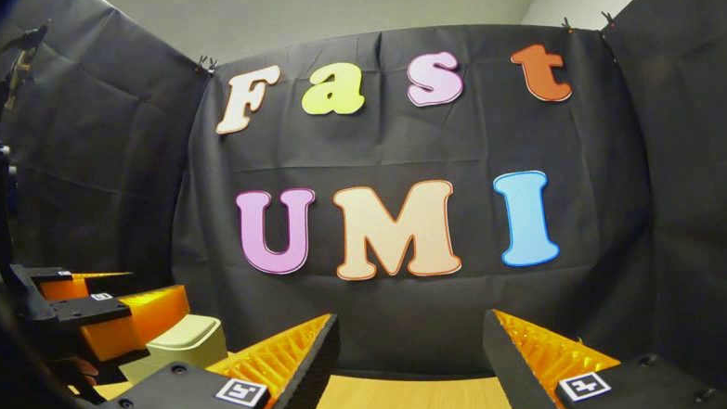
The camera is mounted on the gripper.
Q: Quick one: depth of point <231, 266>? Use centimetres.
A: 96.6 cm
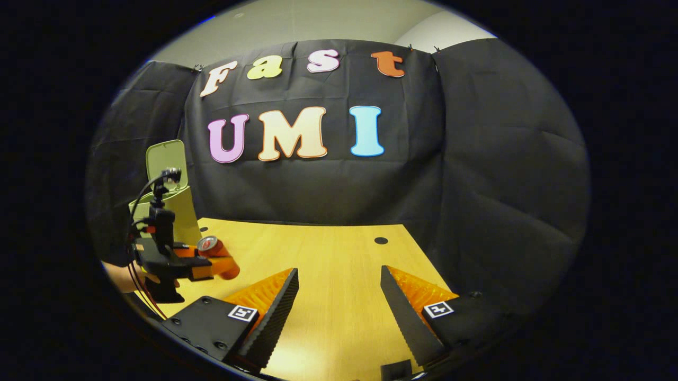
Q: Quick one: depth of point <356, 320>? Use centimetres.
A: 30.6 cm
